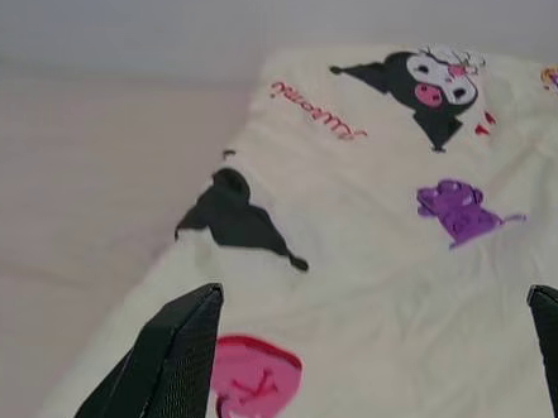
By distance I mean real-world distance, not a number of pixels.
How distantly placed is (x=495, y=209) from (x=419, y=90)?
260mm

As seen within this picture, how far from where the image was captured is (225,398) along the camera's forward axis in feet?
1.087

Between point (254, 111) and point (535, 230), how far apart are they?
1.234ft

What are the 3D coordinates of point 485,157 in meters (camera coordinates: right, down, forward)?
(0.259, -0.065, 0.629)

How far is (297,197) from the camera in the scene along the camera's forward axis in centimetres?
53.0

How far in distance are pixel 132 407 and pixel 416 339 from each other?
1.091 ft

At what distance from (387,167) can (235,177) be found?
0.595 ft

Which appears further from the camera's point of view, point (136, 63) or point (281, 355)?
point (136, 63)

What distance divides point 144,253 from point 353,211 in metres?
0.216

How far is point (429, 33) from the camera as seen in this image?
83.7 cm

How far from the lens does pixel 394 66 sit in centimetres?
76.0

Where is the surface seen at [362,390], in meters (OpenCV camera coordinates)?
(0.057, 0.125, 0.343)

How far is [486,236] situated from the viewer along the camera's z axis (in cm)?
49.2

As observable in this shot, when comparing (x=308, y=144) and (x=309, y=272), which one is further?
(x=308, y=144)

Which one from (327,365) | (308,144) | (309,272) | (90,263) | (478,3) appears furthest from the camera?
(478,3)

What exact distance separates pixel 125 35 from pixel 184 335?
0.906 metres

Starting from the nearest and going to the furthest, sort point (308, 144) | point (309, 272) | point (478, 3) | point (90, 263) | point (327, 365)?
1. point (327, 365)
2. point (309, 272)
3. point (90, 263)
4. point (308, 144)
5. point (478, 3)

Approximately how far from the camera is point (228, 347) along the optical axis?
1.198 ft

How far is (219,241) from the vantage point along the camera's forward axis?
0.459m

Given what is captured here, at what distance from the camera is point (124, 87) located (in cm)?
89.6

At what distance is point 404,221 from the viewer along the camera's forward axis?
50.9 centimetres

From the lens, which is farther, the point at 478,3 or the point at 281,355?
the point at 478,3

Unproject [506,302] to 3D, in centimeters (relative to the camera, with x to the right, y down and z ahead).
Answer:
(19.1, 7.8, 41.2)
